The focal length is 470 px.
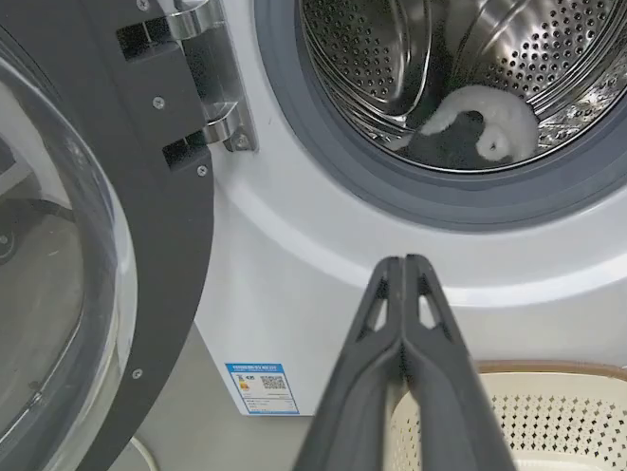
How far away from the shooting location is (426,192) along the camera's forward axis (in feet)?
1.395

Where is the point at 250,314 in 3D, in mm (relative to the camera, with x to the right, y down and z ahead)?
(-65, 83, 504)

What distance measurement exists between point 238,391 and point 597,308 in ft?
1.402

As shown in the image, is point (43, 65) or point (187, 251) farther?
point (187, 251)

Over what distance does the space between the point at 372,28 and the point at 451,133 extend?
0.857 ft

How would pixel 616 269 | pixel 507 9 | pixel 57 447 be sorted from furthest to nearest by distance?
pixel 507 9 > pixel 616 269 > pixel 57 447

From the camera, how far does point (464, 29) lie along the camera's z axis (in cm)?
64.5

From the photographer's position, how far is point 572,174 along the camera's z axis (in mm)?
376

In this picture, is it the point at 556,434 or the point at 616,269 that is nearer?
the point at 616,269

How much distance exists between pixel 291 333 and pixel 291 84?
0.268 metres

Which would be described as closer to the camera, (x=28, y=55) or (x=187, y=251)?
(x=28, y=55)

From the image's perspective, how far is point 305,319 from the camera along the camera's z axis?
495 mm

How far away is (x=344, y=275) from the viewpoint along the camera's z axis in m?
0.453

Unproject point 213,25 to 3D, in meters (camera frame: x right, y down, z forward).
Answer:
(-0.070, -0.148, 0.341)

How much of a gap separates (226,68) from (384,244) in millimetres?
201

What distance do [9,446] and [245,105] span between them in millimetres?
269

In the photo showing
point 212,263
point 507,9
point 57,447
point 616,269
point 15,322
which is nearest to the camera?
point 57,447

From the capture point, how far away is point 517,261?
1.369ft

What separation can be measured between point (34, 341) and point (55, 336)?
0.013 meters

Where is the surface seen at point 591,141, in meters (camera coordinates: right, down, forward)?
(0.252, -0.087, 0.389)

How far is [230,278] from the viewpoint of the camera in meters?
0.476

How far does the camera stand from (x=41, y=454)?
0.267 m

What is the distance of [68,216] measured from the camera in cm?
28.4
